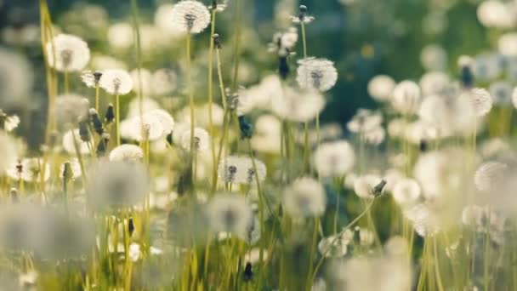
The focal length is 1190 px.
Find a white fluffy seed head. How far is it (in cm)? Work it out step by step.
Pixel: (67, 53)
Edge pixels: (45, 48), (89, 57)
Apparent span = √((89 - 45)² + (57 - 48)²) = 45 px
Actual span ≈ 4.3 cm
Distance from the camera = focal length · actual span / apparent span = 1190 · 4.3 / 45 = 113.7 cm
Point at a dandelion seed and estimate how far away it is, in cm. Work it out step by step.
Pixel: (117, 185)
Edge pixels: (87, 191), (148, 179)
Apparent span = √((148 - 87)² + (191 - 179)²) = 62 px
Actual span ≈ 4.7 cm
Distance from the camera = focal length · actual span / apparent span = 1190 · 4.7 / 62 = 90.2 cm
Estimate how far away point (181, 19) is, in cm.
113.0
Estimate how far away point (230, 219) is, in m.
1.002
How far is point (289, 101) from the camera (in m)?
1.080
